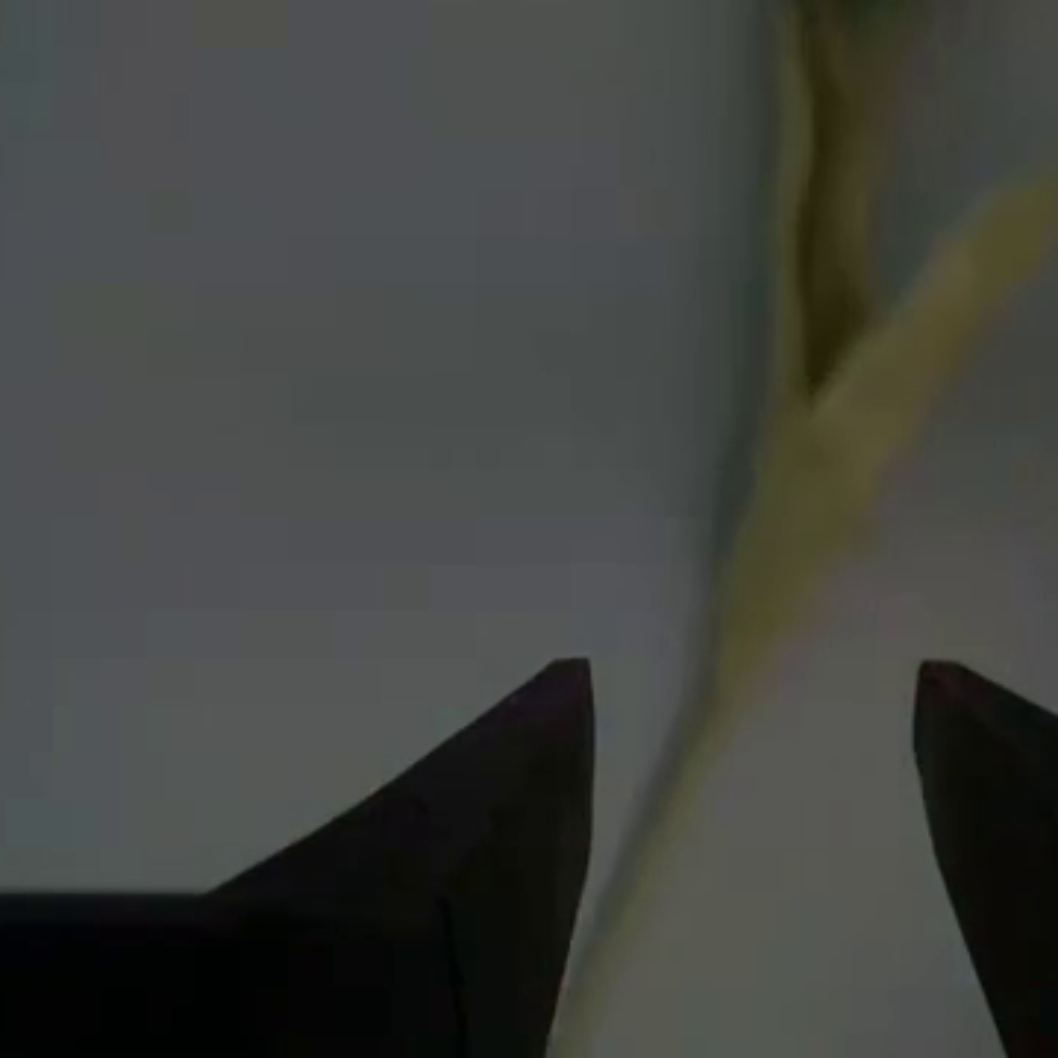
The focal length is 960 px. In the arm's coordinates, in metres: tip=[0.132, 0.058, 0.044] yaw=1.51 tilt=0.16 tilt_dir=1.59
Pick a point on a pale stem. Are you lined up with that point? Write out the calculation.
Pale stem: pixel (797, 501)
Going straight down, the gripper lands at: (688, 547)
Error right in the picture ≈ 0.018 m
Error up in the picture ≈ 0.007 m
Picture right, in the arm's axes = (cos(yaw), sin(yaw)) = (cos(1.51), sin(1.51)) = (0.061, 0.998)
Picture up, in the arm's axes = (-sin(yaw), cos(yaw)) = (-0.998, 0.061)
Move = error right × picture right + error up × picture up = 0.018 × (0.061, 0.998) + 0.007 × (-0.998, 0.061) = (-0.006, 0.018) m
Goal = tip + move = (0.132, 0.058) + (-0.006, 0.018) = (0.126, 0.076) m
Length of the move = √((-0.006)² + 0.018²) = 0.019 m
Lined up (within 0.02 m)? 0.019 < 0.02, so yes
